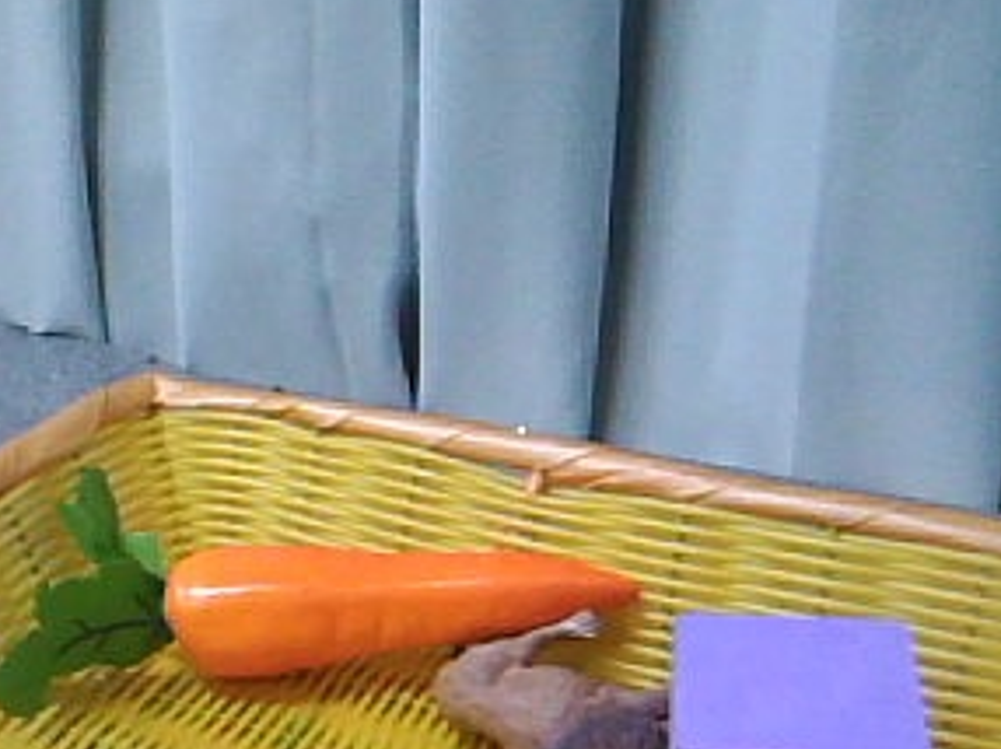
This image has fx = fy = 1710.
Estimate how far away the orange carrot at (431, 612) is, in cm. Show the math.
Actual size: about 12.3 cm
Edge pixels: (166, 612), (579, 612)
Size in the image = 579 - 166 = 413 px
Distance = focal length * actual size / size in the image = 1710 * 12.3 / 413 = 50.9 cm
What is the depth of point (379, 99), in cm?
67.2
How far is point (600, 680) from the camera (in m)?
0.53
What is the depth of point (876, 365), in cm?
65.0
